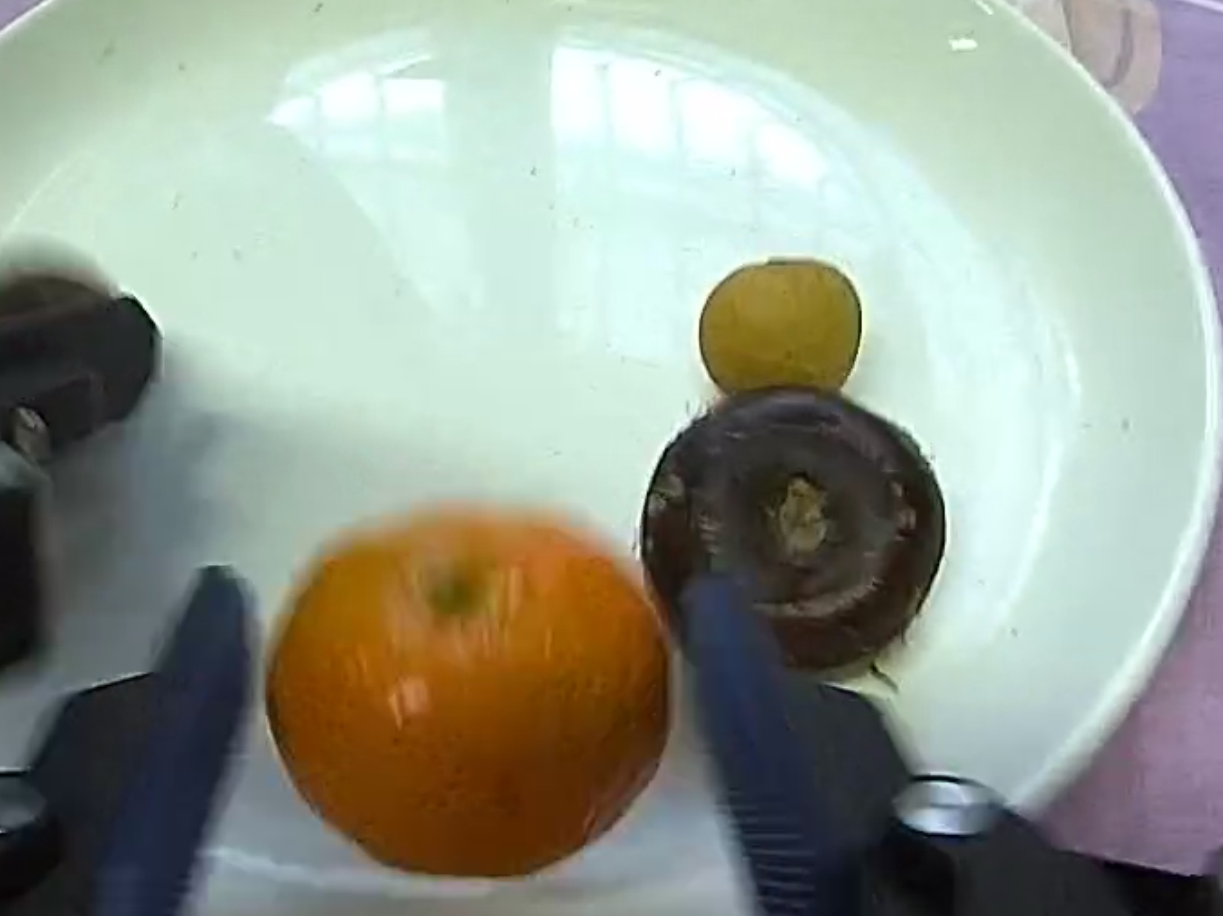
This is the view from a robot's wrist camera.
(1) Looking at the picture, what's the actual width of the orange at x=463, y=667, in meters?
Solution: About 0.039 m.
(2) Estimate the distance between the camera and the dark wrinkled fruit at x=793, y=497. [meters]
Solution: About 0.147 m.
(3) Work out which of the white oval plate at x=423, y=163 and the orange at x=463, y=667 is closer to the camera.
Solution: The orange.
